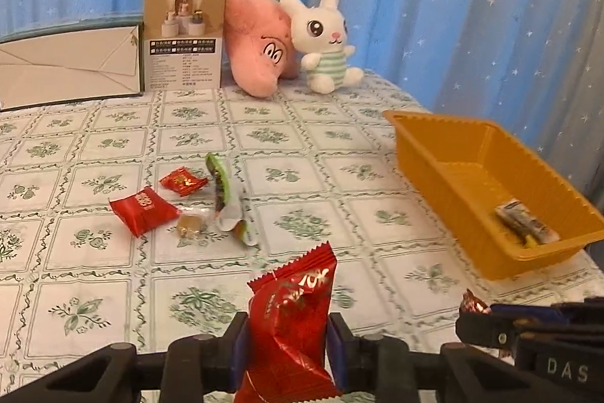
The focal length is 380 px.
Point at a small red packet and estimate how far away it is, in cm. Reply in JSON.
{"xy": [141, 212], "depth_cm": 31.0}
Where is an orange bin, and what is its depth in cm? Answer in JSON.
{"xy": [466, 166], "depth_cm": 50.6}
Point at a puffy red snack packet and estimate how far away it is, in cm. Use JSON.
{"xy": [289, 303], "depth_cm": 13.7}
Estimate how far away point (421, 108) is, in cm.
65.7
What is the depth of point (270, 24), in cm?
57.5
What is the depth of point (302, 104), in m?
0.586
